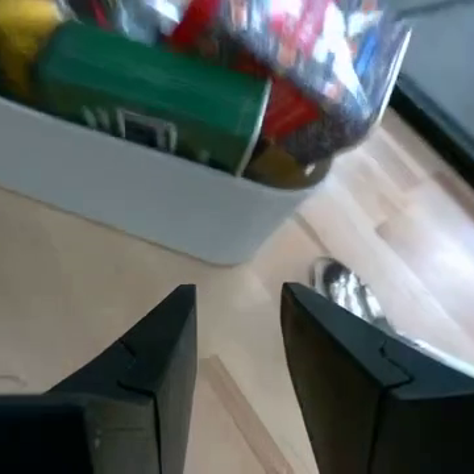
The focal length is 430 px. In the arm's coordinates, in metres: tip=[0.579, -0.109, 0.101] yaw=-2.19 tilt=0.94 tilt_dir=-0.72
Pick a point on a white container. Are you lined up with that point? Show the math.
White container: pixel (204, 212)
Spot straight below the gripper: (197, 398)
Gap right in the picture ≈ -0.005 m
Gap up in the picture ≈ 0.068 m
Picture right, in the arm's axes = (cos(yaw), sin(yaw)) = (cos(-2.19), sin(-2.19)) = (-0.580, -0.814)
Picture up, in the arm's axes = (-sin(yaw), cos(yaw)) = (0.814, -0.580)
Move = gap right × picture right + gap up × picture up = -0.005 × (-0.580, -0.814) + 0.068 × (0.814, -0.580) = (0.058, -0.035) m
Goal = tip + move = (0.579, -0.109) + (0.058, -0.035) = (0.637, -0.144) m
Distance to move = √(0.058² + (-0.035)²) = 0.068 m
Lined up (within 0.02 m)? 0.068 ≥ 0.02, so no
